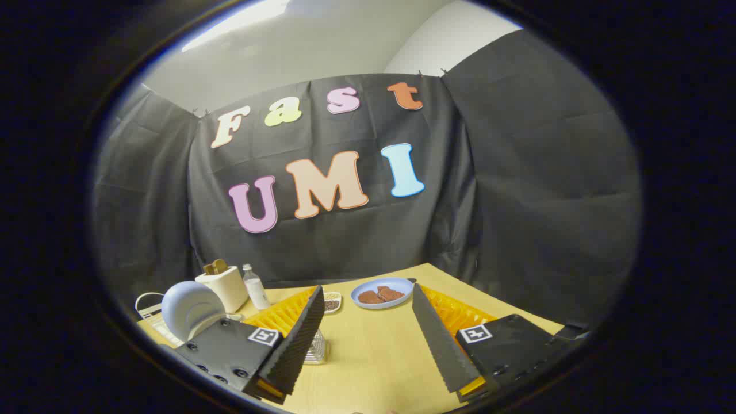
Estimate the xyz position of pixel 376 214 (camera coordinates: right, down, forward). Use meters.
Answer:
(0.013, 0.000, 0.879)

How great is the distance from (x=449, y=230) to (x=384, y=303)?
0.551 metres

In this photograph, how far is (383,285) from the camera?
1.965 feet

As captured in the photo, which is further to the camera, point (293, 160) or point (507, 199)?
point (293, 160)

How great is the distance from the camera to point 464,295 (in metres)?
0.439

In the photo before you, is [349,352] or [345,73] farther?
[345,73]

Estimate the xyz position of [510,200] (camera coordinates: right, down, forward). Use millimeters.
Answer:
(612, -68, 681)

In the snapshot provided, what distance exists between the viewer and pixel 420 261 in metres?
0.841

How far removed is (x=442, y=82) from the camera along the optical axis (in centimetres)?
87.1

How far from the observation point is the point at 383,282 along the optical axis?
24.05 inches

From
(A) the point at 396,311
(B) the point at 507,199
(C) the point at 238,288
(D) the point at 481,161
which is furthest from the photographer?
(D) the point at 481,161

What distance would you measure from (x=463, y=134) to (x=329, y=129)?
714 mm

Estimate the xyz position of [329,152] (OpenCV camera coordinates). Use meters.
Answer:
(-0.220, -0.350, 0.870)

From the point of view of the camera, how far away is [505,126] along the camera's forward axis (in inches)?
24.13

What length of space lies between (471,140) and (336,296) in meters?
1.030

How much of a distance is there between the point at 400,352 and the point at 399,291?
0.899 ft

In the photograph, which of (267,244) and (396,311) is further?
(267,244)

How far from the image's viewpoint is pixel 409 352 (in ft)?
0.844

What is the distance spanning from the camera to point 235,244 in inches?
32.09

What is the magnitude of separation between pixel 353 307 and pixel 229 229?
824 millimetres

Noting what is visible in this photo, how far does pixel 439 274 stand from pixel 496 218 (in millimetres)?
428

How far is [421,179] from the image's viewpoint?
0.877 metres

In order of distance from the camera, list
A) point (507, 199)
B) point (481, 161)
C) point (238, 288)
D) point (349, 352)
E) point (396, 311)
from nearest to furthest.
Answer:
1. point (349, 352)
2. point (396, 311)
3. point (238, 288)
4. point (507, 199)
5. point (481, 161)
